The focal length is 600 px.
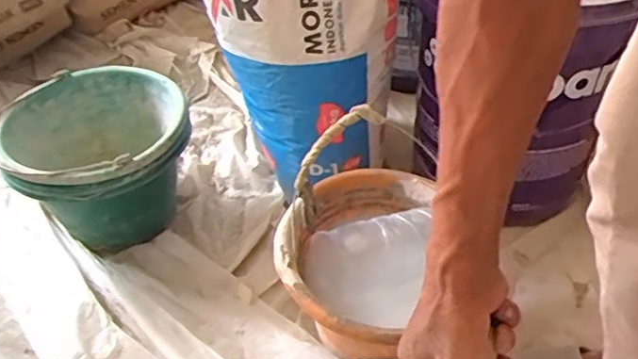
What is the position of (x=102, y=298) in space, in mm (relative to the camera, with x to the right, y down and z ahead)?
(-305, 167, 830)

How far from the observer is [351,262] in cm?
68.6

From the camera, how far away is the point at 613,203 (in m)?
0.45

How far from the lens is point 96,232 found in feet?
2.77

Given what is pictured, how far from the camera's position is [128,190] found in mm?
805

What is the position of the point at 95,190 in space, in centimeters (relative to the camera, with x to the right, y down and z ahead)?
(-28.7, 1.5, 75.7)

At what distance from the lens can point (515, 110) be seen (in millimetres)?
346

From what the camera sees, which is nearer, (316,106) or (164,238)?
(316,106)

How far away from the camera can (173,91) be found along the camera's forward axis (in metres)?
0.90

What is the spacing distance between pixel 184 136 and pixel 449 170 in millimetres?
536

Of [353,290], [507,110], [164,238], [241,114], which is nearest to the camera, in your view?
[507,110]

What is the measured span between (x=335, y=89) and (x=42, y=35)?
2.686 feet

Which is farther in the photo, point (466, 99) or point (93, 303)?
point (93, 303)

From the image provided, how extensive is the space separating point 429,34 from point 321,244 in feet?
1.09

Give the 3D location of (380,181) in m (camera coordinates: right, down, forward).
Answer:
(0.080, 0.002, 0.780)

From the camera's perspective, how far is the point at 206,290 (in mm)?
842

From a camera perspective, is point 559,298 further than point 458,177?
Yes

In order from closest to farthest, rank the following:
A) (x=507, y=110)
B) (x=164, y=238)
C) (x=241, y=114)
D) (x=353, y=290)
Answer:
(x=507, y=110) < (x=353, y=290) < (x=164, y=238) < (x=241, y=114)

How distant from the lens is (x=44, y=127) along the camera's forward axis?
2.847 feet

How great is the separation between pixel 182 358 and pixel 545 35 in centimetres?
59.7

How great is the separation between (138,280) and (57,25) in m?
0.73

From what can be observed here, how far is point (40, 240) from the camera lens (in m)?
0.90

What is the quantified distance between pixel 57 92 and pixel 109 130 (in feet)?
0.31
